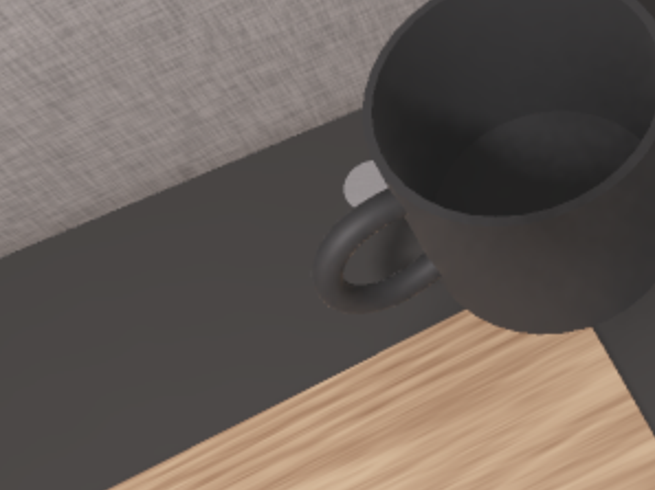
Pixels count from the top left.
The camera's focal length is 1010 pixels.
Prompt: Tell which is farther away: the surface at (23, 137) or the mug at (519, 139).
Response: the surface at (23, 137)

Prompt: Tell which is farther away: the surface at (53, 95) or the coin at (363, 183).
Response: the surface at (53, 95)

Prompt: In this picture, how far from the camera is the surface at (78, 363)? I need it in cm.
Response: 40.0 cm

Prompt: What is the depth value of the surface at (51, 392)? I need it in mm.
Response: 398 mm

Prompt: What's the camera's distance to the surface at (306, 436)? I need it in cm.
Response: 35.2 cm

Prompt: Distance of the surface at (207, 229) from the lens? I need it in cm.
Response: 40.8 cm

